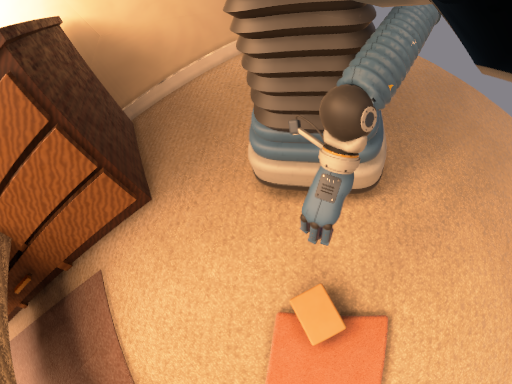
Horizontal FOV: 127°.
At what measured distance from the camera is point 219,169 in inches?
34.57

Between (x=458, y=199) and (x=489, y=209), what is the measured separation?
0.470ft

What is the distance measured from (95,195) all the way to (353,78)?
83.5 centimetres

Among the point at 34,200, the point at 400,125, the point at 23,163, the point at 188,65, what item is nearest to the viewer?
the point at 23,163

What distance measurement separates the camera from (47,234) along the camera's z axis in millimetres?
641

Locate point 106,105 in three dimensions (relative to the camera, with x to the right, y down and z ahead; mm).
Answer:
(-745, -431, 929)

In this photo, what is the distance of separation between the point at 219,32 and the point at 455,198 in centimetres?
154.1

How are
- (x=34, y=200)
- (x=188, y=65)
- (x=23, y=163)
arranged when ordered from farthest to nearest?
1. (x=188, y=65)
2. (x=34, y=200)
3. (x=23, y=163)

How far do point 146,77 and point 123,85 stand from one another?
0.508 ft

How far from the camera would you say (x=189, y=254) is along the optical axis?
0.724 meters

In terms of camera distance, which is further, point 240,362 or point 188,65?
point 188,65

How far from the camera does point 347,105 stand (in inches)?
10.69

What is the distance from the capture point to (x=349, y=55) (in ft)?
1.218

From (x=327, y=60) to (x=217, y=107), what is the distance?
0.810m

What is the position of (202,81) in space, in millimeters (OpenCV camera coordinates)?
(-335, -693, 1310)

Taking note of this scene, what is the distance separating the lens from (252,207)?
75.4 centimetres

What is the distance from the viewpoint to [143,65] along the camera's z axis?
1.149 meters

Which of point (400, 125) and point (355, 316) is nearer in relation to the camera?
point (355, 316)

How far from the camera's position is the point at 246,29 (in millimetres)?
366

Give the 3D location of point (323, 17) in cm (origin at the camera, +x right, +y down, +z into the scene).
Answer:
(11.7, -30.3, 30.9)

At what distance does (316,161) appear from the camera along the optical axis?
594 millimetres

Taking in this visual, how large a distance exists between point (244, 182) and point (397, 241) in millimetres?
540

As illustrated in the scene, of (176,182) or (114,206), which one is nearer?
(114,206)
